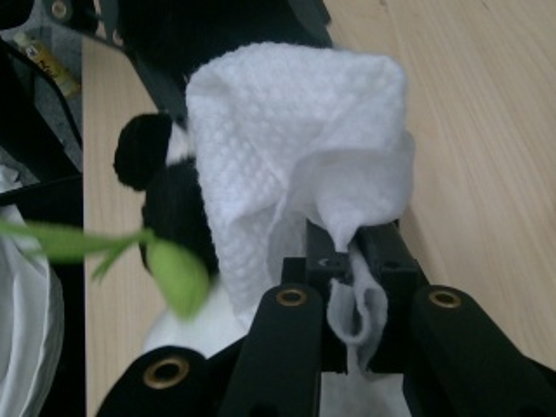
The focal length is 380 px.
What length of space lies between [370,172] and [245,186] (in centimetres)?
3.0

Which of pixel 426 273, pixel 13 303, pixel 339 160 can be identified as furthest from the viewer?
pixel 13 303

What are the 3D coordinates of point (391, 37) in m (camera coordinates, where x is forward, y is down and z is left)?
(0.304, -0.141, -0.094)

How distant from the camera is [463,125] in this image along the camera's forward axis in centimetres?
26.5

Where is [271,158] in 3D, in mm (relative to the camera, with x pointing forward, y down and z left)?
(92, -12, 1)

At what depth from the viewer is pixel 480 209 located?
240 millimetres

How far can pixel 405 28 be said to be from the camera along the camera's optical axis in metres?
0.31

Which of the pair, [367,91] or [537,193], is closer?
[367,91]

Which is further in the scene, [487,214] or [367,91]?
[487,214]

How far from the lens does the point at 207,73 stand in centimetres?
8.9

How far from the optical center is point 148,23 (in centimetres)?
15.5

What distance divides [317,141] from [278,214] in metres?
0.02

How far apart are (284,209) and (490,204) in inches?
7.99

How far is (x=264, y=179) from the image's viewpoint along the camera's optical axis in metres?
0.09

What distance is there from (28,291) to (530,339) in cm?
37.3

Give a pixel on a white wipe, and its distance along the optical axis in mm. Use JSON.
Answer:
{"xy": [296, 148], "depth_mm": 89}

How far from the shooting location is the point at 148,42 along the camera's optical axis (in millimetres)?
155

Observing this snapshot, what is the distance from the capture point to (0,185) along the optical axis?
1062 millimetres
